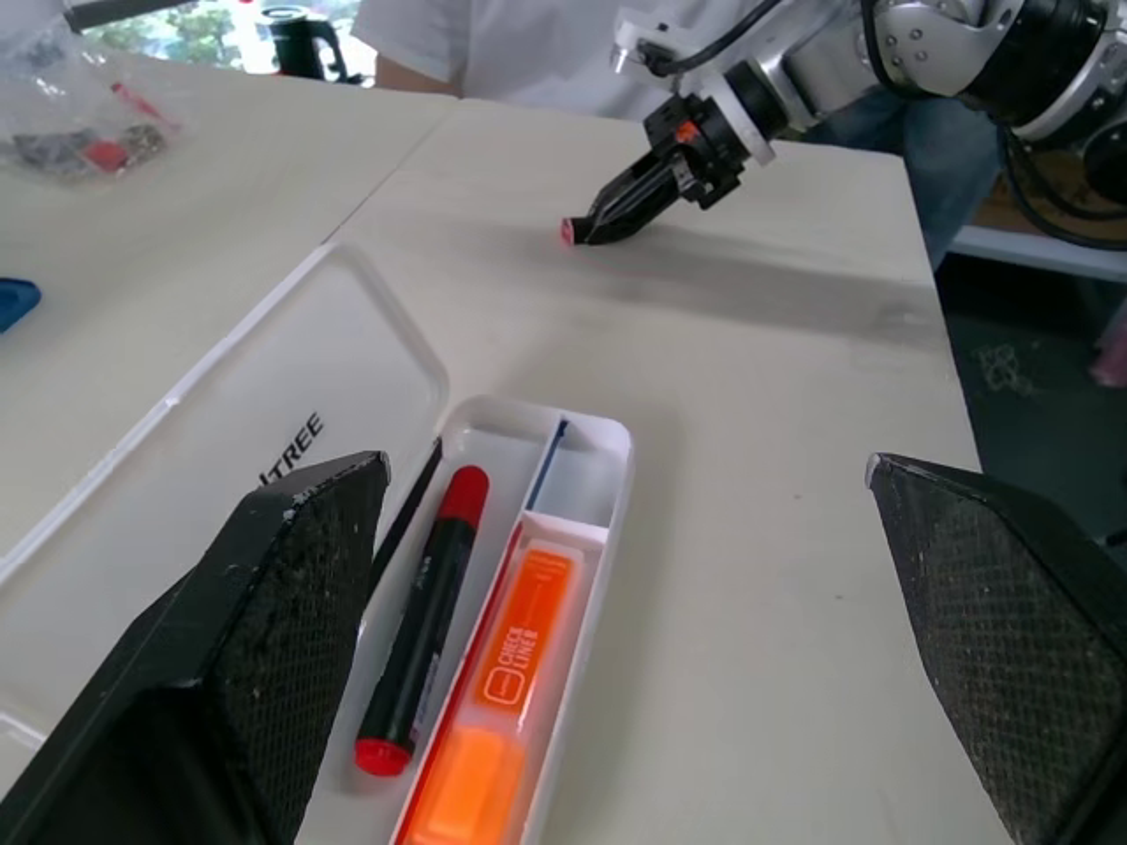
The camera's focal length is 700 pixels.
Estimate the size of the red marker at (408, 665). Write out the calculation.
Actual size ≈ 12.1 cm
Edges: (376, 773), (468, 468)
Size in pixels = √((468 - 376)² + (773 - 468)²) = 319 px
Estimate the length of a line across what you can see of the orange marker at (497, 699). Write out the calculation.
Actual size ≈ 3.0 cm
Edges: (467, 689), (552, 718)
Size in pixels = √((552 - 467)² + (718 - 689)²) = 90 px
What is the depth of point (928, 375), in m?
0.38
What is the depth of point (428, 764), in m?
0.21
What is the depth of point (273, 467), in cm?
23.8
